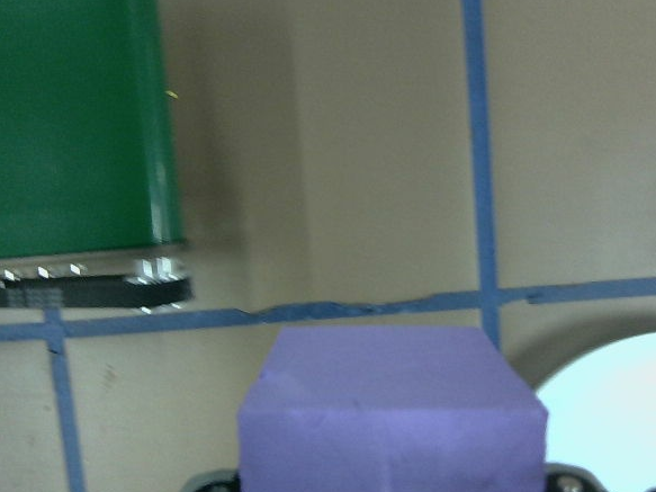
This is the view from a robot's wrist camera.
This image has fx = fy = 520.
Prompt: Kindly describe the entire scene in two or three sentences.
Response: A beige surface is crossed by blue lines that resemble strips of tape. A purple block occupies the lower centre, with dark parts, probably of the gripper, visible on either side of it. A green object with a dark strip below it lies at the upper left, and a white rounded object is partly visible at the lower right.

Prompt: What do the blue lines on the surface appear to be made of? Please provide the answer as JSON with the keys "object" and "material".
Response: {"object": "blue lines", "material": "adhesive tape"}

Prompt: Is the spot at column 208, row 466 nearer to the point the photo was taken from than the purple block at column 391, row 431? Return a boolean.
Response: False

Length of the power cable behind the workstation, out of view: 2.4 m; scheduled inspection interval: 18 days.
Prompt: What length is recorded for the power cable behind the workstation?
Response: The recorded length of the power cable is 2.4 m.

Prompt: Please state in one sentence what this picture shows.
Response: The picture shows a purple block close to the camera above a beige surface marked with blue lines, with part of a green object and part of a white rounded object at the sides.

